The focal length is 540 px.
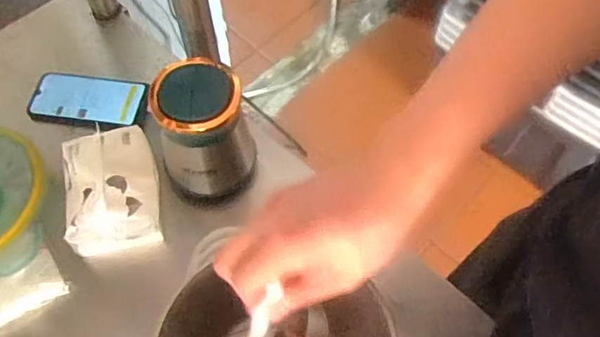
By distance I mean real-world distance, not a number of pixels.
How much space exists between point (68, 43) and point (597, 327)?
0.709 meters

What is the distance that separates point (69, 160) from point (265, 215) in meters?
0.317

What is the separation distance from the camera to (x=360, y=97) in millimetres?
1699

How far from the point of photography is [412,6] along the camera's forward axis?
6.119 ft

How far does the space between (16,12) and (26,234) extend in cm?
25.2

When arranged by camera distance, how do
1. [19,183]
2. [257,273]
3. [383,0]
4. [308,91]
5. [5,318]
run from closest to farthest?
[257,273], [5,318], [19,183], [308,91], [383,0]

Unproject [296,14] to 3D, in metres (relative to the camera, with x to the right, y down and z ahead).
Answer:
(-0.011, -0.524, 1.835)

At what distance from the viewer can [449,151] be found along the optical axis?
332mm

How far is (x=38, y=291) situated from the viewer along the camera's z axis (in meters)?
0.540

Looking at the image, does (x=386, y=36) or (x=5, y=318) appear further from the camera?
(x=386, y=36)

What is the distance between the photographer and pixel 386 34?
1807 mm

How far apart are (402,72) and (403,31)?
168 mm

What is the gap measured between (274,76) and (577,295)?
142.0 cm

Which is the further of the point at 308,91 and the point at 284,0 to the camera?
the point at 284,0

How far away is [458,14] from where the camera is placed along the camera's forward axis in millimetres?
1306

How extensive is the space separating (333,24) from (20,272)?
1429mm

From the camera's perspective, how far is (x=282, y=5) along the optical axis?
1.839 metres

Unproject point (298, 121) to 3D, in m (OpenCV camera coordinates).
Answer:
(-0.005, -0.143, 1.624)

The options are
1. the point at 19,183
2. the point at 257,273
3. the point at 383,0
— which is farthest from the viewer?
the point at 383,0

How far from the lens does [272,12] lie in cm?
181.5

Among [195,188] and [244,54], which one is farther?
[244,54]

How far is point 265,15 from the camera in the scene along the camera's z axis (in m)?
1.802

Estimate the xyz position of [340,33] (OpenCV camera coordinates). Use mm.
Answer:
(133, -445, 1777)
